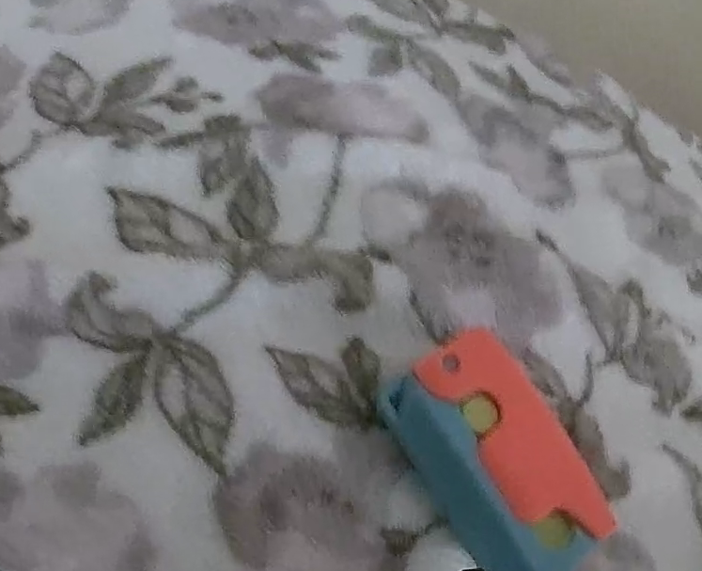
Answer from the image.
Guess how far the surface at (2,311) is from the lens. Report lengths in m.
0.141 meters
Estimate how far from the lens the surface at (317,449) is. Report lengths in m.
0.148 meters
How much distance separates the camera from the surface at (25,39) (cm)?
21.6 centimeters
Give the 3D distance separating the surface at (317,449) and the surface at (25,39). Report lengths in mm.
217 millimeters
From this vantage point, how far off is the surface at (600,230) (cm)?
22.6 centimeters
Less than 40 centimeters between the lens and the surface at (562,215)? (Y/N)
Y
